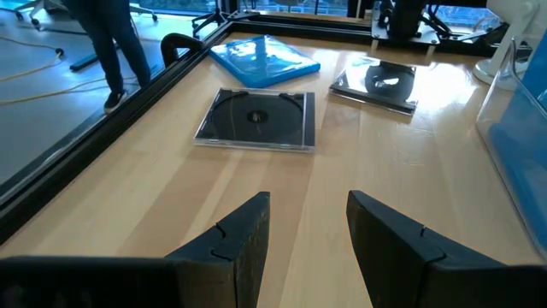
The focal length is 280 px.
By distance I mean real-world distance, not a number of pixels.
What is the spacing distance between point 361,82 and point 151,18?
3818mm

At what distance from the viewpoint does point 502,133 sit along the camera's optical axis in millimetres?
316

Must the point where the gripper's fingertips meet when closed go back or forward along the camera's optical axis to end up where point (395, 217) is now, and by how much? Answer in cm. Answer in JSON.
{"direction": "back", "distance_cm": 3.0}

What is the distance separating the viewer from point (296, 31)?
0.607 meters

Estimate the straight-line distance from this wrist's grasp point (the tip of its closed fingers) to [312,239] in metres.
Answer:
0.145

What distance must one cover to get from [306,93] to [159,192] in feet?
0.840

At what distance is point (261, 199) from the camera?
0.322 feet

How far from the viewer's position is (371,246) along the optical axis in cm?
8.1

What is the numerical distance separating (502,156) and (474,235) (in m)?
0.120

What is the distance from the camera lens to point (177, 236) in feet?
0.793

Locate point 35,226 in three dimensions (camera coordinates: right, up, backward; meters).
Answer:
(-0.216, -0.062, -0.246)

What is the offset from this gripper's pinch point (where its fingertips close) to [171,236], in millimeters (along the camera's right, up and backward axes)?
(-102, -50, -132)

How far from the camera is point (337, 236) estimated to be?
9.65 inches

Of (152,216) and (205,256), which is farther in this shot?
(152,216)

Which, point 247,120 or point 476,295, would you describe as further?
point 247,120

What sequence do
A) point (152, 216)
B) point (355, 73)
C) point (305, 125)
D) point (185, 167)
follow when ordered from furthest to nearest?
point (355, 73), point (305, 125), point (185, 167), point (152, 216)

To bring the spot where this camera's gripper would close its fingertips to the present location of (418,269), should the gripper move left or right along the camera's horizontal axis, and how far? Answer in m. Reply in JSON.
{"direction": "right", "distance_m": 0.020}

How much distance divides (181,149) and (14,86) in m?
2.851

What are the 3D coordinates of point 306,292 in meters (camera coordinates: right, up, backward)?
(0.023, -0.102, -0.209)

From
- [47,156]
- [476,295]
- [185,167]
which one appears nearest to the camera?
[476,295]

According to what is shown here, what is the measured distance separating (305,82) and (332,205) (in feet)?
0.829

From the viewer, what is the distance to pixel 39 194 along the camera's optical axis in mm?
261

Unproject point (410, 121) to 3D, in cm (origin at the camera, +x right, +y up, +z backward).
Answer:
(18.4, 4.8, -37.6)

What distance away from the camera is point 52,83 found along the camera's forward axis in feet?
7.573

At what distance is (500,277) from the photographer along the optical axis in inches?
1.54

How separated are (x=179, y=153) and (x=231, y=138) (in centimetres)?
6.4
